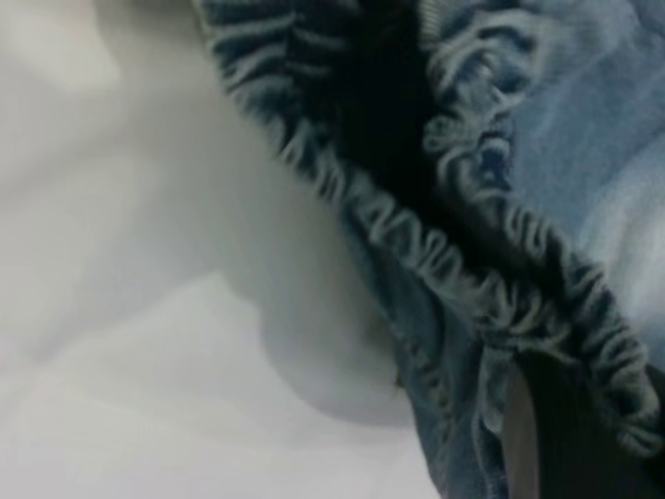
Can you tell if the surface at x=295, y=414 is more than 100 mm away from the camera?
Yes
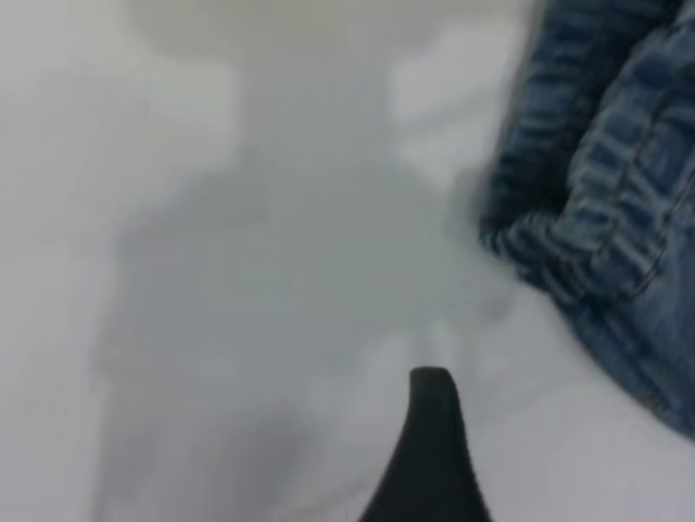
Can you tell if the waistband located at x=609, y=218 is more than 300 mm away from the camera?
No
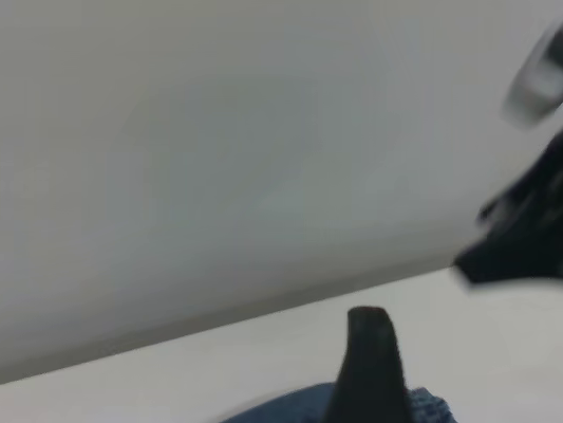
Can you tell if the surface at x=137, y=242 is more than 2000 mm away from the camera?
No
